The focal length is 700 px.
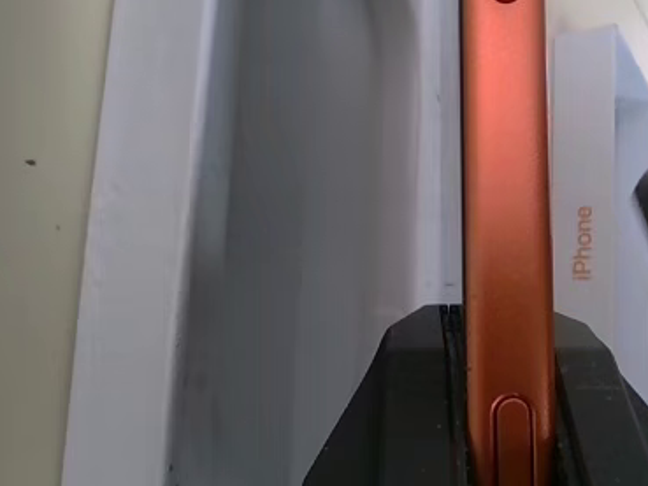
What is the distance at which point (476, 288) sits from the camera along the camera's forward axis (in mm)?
66

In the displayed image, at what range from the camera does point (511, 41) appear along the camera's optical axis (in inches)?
2.84

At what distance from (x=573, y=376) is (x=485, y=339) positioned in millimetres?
13

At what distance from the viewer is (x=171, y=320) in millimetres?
95

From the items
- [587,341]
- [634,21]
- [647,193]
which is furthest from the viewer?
[634,21]

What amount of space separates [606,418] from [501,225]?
0.022 metres

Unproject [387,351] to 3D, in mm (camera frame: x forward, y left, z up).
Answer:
(79, -7, -13)

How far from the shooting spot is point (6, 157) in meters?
0.097

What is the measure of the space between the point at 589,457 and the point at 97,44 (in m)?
0.089

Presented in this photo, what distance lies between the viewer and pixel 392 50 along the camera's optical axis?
16.0cm

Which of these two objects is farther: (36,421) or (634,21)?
(634,21)

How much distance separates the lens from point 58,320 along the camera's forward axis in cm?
10.1

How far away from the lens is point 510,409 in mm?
62

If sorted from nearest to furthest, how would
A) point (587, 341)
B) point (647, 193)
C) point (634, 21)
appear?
point (587, 341) → point (647, 193) → point (634, 21)

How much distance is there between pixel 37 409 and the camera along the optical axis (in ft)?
0.324

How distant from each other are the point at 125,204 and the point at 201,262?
0.047 ft

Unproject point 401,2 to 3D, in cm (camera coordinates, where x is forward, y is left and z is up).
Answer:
(15.8, -1.8, 5.5)

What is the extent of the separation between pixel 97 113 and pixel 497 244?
0.067m

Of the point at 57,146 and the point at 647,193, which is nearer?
the point at 57,146

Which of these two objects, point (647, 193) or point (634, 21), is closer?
point (647, 193)

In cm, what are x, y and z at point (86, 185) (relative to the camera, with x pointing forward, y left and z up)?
(10.5, 3.4, 0.8)

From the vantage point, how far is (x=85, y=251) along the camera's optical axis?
0.342 feet
